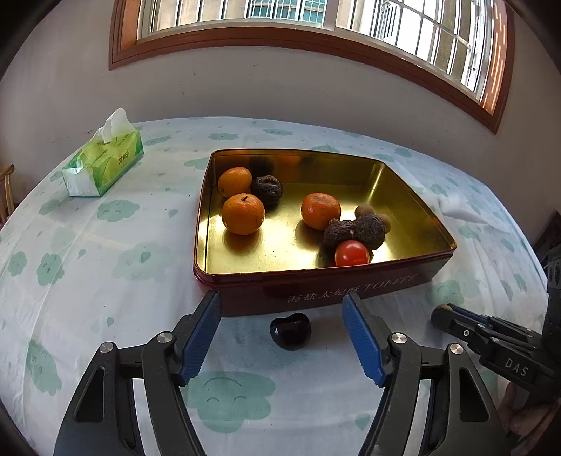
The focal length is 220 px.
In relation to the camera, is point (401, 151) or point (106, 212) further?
point (401, 151)

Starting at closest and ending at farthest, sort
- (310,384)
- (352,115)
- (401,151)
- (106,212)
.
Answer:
(310,384)
(106,212)
(401,151)
(352,115)

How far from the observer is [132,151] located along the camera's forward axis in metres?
0.277

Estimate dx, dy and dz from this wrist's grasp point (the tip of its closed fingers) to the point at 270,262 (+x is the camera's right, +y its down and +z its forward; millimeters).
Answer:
(-10, -13, 59)

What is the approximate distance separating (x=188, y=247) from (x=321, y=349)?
0.477ft

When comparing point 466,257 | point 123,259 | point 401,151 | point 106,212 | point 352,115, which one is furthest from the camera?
point 352,115

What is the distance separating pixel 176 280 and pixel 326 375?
0.139 metres

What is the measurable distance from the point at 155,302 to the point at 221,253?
74 millimetres

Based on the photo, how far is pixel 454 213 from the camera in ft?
1.003

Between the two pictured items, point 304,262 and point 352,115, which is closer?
point 304,262

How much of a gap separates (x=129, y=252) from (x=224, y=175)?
0.433ft

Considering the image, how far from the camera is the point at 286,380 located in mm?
121

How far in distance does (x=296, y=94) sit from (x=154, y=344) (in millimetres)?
681

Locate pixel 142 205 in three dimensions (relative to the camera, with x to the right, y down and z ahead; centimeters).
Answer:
(-17.1, -4.0, 22.4)

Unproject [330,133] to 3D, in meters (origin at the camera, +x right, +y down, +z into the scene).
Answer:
(0.122, -0.261, 0.485)

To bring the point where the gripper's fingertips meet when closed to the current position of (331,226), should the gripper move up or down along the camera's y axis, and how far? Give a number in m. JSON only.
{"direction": "up", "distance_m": 0.045}

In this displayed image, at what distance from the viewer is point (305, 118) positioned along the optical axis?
60.0 cm

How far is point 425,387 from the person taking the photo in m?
0.113

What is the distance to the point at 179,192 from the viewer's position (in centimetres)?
24.8

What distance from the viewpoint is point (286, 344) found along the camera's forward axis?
0.420 feet

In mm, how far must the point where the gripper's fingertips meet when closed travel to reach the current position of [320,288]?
28

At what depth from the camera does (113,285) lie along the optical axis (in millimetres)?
146

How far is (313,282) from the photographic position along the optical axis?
0.433 feet

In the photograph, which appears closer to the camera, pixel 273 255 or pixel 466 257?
pixel 273 255

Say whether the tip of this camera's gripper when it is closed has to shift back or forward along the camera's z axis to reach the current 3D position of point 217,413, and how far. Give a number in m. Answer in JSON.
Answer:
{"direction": "back", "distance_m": 0.033}

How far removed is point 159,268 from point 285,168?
0.190m

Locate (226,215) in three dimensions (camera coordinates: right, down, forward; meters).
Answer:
(-0.050, -0.020, 0.190)
